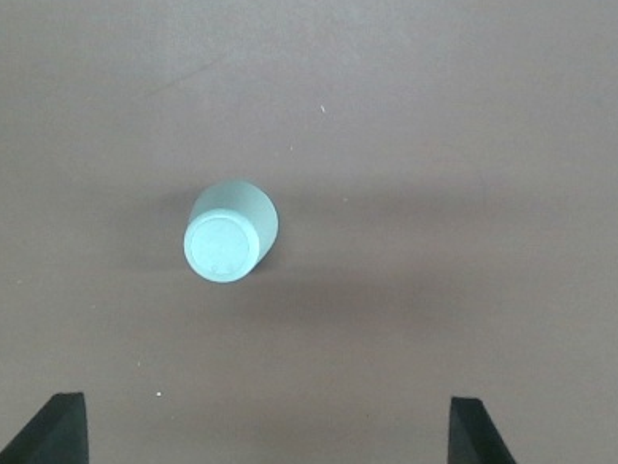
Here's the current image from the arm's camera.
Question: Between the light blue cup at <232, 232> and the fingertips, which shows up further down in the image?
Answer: the fingertips

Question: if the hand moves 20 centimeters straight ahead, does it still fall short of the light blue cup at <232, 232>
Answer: yep

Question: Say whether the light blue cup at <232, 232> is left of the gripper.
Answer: yep

